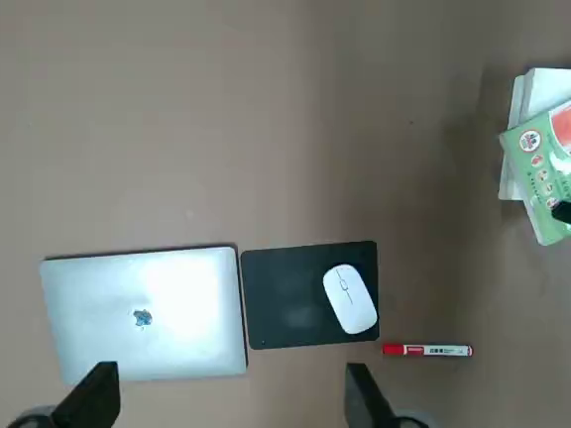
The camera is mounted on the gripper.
Would the laptop go between two walls 400 millimeters apart? Answer yes or no. -> yes
Judging from the image, how far is the laptop near x=160, y=312 from the colourful cover near x=536, y=146 (millimetres)? -> roughly 584 millimeters
How far back from the lens is the laptop (millimetres)? -> roughly 602 millimeters
The laptop: how long (millimetres)? -> roughly 306 millimeters
Report the depth value at the colourful cover. In millimetres, please. -> roughly 509 millimeters
